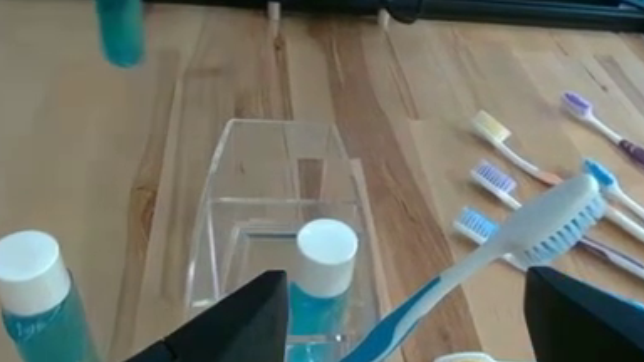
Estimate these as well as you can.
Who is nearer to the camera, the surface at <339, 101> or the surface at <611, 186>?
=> surface at <611, 186>
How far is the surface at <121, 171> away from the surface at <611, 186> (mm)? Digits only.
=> 334
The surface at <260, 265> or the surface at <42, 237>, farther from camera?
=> surface at <260, 265>
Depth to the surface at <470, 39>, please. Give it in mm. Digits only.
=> 533
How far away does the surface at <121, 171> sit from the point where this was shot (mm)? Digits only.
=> 352
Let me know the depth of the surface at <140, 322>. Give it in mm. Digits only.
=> 276
